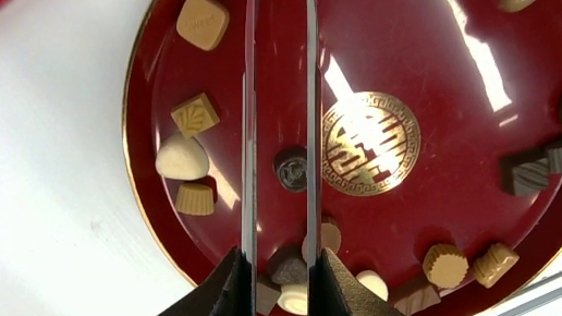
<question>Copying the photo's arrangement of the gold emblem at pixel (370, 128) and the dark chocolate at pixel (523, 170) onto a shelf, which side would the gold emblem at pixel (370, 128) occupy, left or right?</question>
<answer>Left.</answer>
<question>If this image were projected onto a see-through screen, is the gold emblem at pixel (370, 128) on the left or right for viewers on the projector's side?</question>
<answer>Right.</answer>
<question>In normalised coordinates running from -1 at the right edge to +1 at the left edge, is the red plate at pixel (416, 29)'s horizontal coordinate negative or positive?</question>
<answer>Negative.</answer>
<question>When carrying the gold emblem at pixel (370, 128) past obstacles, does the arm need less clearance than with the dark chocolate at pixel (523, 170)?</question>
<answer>No.</answer>
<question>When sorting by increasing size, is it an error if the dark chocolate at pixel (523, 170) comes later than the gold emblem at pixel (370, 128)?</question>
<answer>Yes.</answer>
